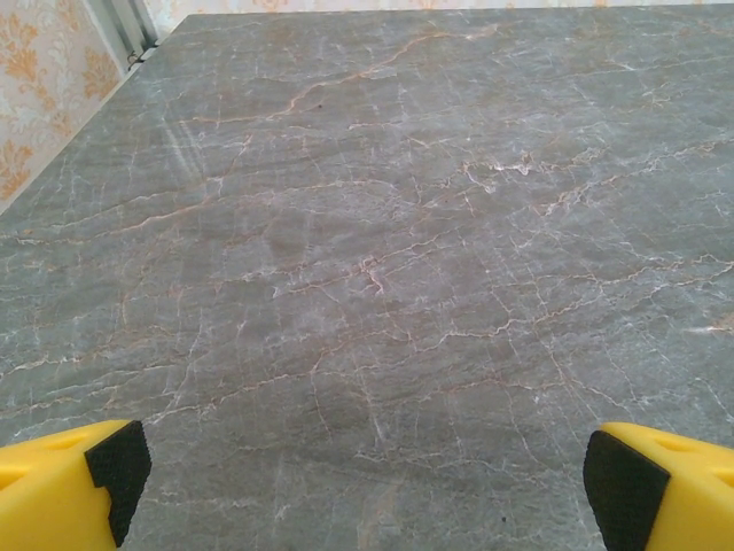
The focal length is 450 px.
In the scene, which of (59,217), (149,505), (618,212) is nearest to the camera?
(149,505)

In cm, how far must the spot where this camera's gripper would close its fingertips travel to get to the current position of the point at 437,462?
7.5

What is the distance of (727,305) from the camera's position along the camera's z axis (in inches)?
7.30

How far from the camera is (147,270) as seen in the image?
0.23 metres

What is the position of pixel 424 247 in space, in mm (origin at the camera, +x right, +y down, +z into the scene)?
(31, -14, 220)

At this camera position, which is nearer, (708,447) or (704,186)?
(708,447)

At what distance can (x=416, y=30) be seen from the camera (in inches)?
14.45

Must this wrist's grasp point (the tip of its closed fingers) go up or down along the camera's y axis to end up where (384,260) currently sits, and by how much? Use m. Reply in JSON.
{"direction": "up", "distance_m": 0.043}

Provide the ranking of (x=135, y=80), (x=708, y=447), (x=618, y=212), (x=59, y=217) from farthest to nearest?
(x=135, y=80), (x=59, y=217), (x=618, y=212), (x=708, y=447)

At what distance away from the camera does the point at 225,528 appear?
15.0cm

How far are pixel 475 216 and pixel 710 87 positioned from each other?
0.629 ft

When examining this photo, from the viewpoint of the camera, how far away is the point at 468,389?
0.567ft

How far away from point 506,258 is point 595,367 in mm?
62

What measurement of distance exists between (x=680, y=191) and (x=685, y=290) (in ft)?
0.22

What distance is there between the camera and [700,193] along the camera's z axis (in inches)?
8.93

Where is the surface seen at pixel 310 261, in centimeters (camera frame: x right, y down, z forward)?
(-2.5, -0.8, 22.1)

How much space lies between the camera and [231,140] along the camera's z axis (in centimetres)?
29.1

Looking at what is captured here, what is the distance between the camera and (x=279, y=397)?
0.18 meters

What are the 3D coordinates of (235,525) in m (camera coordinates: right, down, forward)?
(-0.042, 0.083, 0.150)

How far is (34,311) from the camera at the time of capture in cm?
21.6

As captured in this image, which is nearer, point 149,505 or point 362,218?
point 149,505

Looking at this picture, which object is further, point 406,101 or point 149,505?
point 406,101

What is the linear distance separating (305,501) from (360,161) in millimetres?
184

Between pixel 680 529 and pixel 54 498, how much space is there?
0.314 feet

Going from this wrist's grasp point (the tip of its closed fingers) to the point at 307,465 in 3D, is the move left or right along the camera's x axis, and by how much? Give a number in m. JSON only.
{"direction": "left", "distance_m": 0.020}

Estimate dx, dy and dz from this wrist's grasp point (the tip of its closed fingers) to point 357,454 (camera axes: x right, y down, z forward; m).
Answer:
(-0.003, 0.029, 0.068)

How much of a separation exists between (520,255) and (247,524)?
159 millimetres
